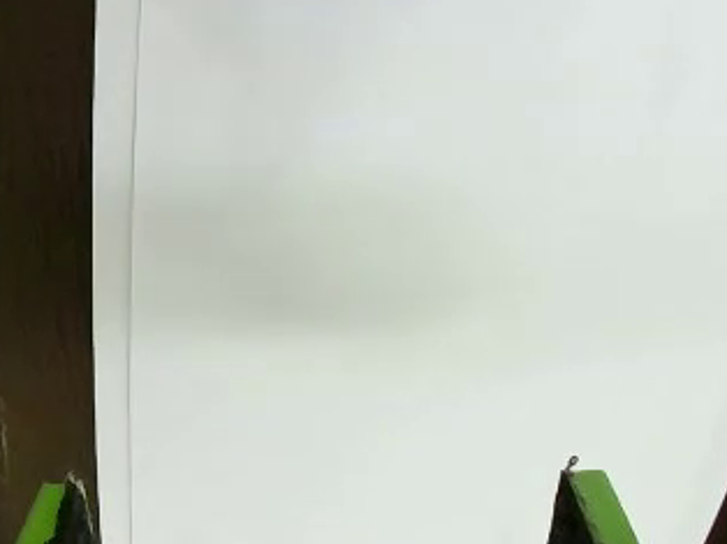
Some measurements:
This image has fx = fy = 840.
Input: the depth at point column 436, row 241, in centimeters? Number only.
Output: 21.0
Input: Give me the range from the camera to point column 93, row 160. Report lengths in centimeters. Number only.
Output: 17.8
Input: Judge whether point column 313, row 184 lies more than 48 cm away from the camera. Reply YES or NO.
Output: NO.
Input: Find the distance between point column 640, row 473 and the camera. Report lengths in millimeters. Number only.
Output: 271
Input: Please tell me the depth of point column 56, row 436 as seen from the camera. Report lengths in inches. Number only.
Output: 8.1
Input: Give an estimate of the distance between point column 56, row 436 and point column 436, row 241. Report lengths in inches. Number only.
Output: 4.4
